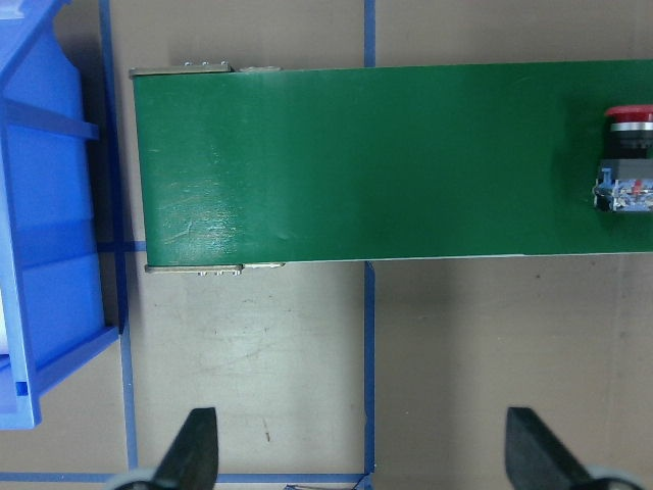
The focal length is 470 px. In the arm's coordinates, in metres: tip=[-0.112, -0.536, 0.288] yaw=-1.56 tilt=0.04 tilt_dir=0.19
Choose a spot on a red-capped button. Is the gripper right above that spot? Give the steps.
Red-capped button: pixel (622, 112)
Spot straight below the gripper: (346, 283)
Error right in the picture: about 0.212 m
Error up in the picture: about 0.141 m
Picture right, in the arm's axes = (cos(yaw), sin(yaw)) = (cos(-1.56), sin(-1.56)) = (0.011, -1.000)
Picture up, in the arm's axes = (-sin(yaw), cos(yaw)) = (1.000, 0.011)
Move = error right * picture right + error up * picture up = 0.212 * (0.011, -1.000) + 0.141 * (1.000, 0.011) = (0.143, -0.210) m
Target = tip + move = (-0.112, -0.536) + (0.143, -0.210) = (0.031, -0.746) m
Distance to move = sqrt(0.143^2 + (-0.210)^2) = 0.254 m
Lined up (within 0.02 m)? 0.254 >= 0.02, so no
